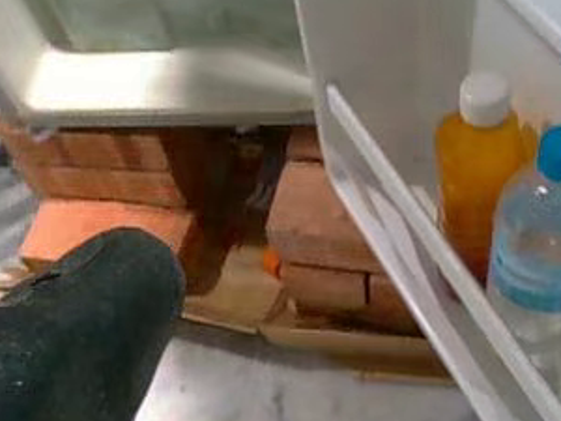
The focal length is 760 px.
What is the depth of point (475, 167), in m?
0.448
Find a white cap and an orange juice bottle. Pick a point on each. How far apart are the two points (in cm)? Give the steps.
White cap: pixel (485, 98), depth ≈ 42.1 cm
Orange juice bottle: pixel (481, 143), depth ≈ 43.8 cm
Offset across the image ≈ 2.3 cm
Depth offset = 43.8 - 42.1 = 1.7 cm
Straight-line distance = √(offset across the image² + depth offset²) = √(2.3² + 1.7²) = 2.9 cm
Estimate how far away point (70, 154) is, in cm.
87.9
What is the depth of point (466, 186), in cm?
45.9
